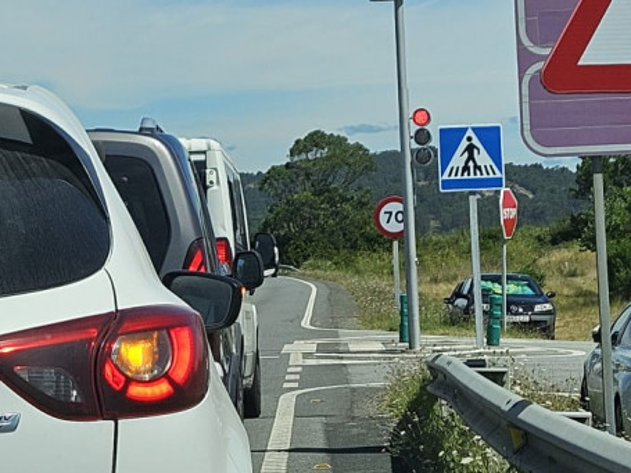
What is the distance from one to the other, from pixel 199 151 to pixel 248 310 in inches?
97.0

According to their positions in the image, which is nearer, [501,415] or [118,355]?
[118,355]

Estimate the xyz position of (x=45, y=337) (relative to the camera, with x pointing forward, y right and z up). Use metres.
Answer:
(2.91, -0.55, -0.21)

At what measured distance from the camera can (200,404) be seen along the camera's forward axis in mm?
3119

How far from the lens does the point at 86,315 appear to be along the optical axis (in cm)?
297

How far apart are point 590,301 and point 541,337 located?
21558 mm

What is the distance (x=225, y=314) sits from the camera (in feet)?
13.8

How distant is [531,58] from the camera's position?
787cm

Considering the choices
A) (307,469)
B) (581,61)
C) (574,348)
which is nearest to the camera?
(581,61)

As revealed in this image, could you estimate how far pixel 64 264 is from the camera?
3039mm

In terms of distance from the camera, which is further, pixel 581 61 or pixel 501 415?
pixel 501 415

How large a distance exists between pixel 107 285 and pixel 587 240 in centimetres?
6043

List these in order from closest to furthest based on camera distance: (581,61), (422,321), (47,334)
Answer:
(47,334) < (581,61) < (422,321)

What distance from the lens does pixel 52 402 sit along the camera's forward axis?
2.88m

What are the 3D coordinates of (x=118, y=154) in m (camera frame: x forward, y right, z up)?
(8.33, -1.15, 0.48)

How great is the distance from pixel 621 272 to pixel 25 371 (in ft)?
151

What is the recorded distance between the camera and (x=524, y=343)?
2469 cm

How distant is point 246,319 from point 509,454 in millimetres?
5534

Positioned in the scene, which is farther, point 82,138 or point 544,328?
point 544,328

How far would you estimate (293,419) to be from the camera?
41.4 feet

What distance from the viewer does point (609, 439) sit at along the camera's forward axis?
5.42 metres

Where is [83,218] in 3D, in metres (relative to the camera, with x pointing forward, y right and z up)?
(3.14, -0.51, 0.04)

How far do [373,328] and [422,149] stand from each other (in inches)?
334
